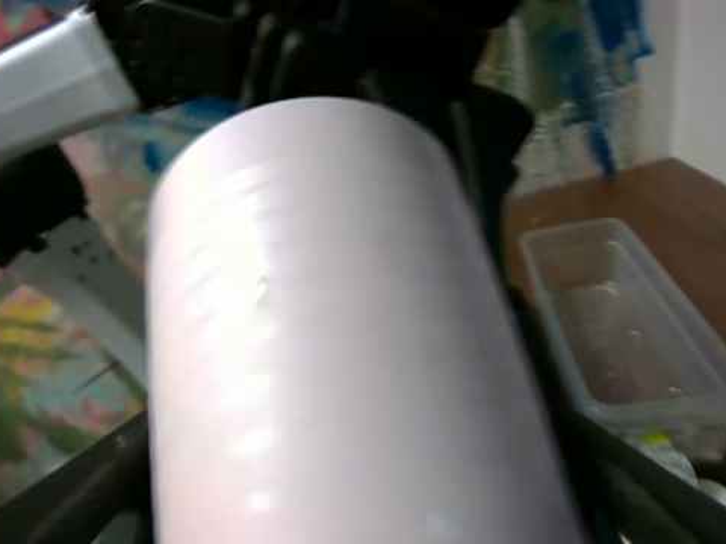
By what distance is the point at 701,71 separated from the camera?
822mm

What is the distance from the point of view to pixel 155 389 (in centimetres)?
7.7

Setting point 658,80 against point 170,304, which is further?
point 658,80

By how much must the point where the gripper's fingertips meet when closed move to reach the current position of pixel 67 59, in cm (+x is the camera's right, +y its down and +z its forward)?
(-15.2, -14.4, 15.5)

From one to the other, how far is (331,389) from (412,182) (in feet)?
0.136

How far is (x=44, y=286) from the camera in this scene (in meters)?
0.372

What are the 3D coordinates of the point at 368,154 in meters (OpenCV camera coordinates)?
(0.001, -0.021, 0.086)

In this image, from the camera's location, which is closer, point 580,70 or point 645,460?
point 645,460

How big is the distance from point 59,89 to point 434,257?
0.898 ft

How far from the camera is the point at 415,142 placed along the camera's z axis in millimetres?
96

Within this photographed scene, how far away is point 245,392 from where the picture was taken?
6.4 cm

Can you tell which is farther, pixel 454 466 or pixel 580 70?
pixel 580 70

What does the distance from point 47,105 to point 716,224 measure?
0.855 meters

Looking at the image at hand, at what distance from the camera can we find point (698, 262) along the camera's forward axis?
682 mm

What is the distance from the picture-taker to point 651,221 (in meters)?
0.791

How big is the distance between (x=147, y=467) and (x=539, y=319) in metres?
0.608

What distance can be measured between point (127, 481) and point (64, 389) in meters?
1.368

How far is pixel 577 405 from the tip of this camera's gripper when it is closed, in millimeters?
438

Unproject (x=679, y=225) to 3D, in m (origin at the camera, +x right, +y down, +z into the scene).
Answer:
(0.496, -0.072, 0.764)

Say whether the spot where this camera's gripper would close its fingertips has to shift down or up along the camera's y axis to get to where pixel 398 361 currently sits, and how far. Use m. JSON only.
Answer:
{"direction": "up", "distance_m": 0.022}

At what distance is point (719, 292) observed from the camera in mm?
622

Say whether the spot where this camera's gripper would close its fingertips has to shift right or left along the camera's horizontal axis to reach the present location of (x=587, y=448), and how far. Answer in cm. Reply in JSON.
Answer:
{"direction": "right", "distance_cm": 4.0}

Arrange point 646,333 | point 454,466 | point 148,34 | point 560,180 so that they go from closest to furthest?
point 454,466 → point 148,34 → point 646,333 → point 560,180

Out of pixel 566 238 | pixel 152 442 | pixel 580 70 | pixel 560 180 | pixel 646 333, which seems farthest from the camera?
pixel 560 180

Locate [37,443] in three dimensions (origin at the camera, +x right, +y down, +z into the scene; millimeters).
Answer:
(-877, 462, 1308)

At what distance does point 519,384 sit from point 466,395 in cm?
1.4

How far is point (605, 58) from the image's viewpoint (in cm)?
85.1
